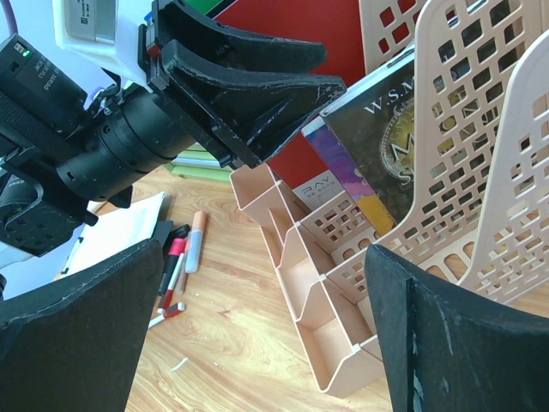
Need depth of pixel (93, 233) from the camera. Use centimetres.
88.6 cm
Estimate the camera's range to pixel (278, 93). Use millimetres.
239 mm
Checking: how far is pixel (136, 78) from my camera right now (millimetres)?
213 mm
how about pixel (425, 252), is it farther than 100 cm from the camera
no
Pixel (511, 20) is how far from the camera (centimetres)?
24.3 cm
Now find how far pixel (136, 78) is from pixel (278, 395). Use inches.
15.0 in
